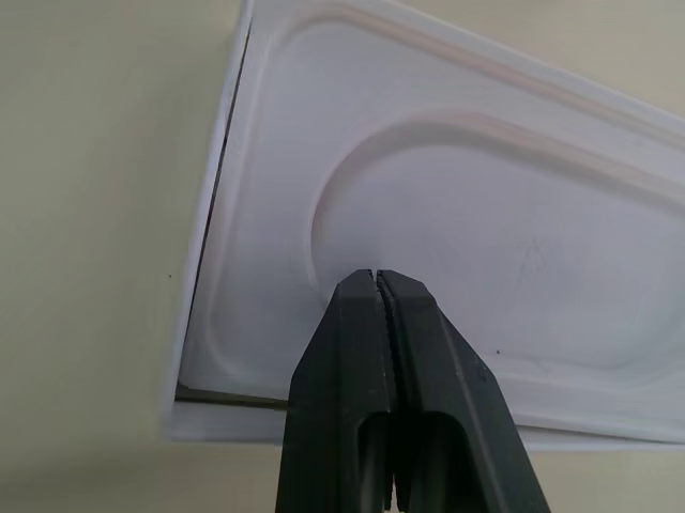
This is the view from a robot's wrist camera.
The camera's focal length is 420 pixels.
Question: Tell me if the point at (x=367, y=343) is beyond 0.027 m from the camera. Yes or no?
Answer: yes

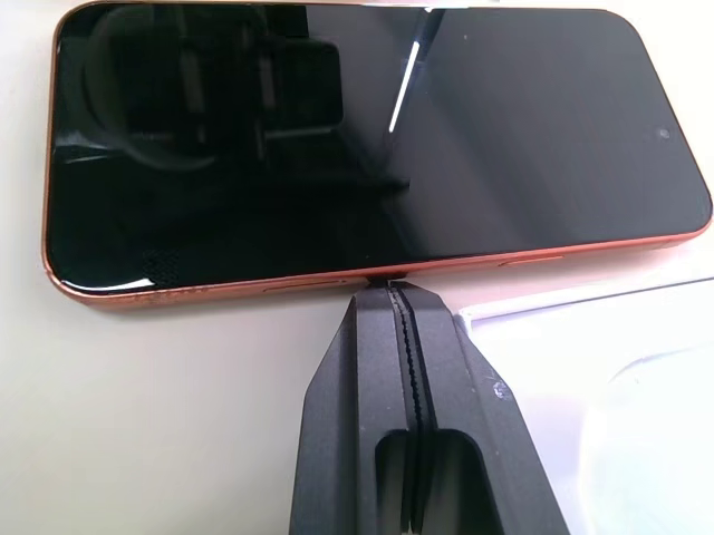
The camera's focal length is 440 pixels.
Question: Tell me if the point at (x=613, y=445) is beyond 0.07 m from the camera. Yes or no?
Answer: yes

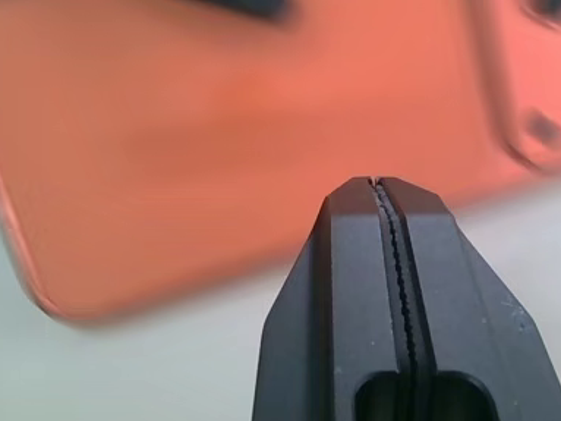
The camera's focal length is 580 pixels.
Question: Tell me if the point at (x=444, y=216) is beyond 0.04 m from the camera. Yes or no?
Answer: yes

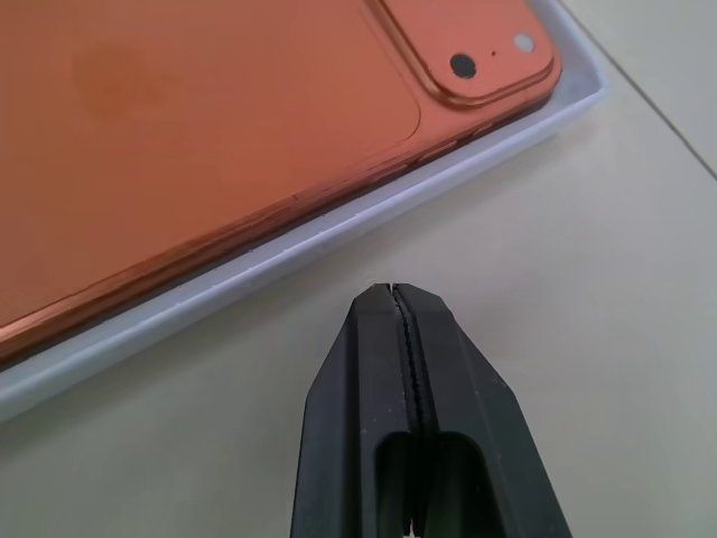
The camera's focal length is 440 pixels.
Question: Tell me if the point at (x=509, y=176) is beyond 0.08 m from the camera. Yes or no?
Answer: yes

